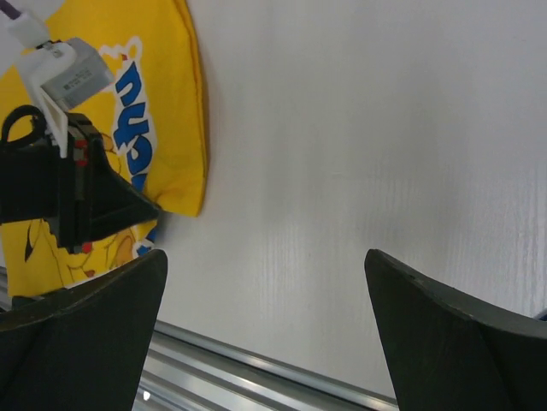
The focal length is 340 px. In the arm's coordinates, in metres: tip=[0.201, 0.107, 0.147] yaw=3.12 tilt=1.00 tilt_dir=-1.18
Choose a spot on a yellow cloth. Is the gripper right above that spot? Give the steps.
Yellow cloth: at (149, 113)
Spot straight below the gripper: (358, 235)
Offset right in the image ≈ -0.244 m
Offset up in the image ≈ 0.131 m
Image right, in the arm's axes = (cos(yaw), sin(yaw)) = (cos(3.12), sin(3.12)) = (-1.000, 0.022)
Image up, in the arm's axes = (-sin(yaw), cos(yaw)) = (-0.022, -1.000)
Move = offset right · image right + offset up · image up = -0.244 · (-1.000, 0.022) + 0.131 · (-0.022, -1.000) = (0.241, -0.136) m
Goal = tip + move = (0.201, 0.107) + (0.241, -0.136) = (0.442, -0.029) m
Distance to move = √(0.241² + (-0.136)²) = 0.277 m
Lined up (within 0.02 m)? 0.277 ≥ 0.02, so no
